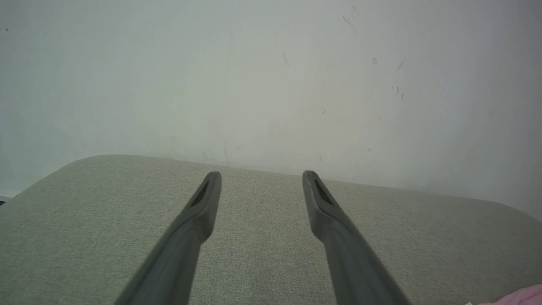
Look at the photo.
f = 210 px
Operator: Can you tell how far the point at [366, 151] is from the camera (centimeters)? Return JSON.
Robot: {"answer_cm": 57.7}
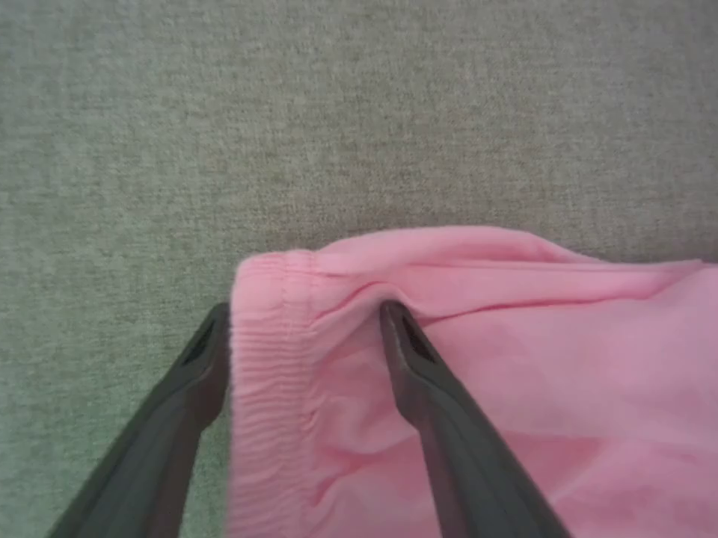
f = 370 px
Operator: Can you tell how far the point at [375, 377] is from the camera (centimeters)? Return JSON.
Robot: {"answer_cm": 10.3}
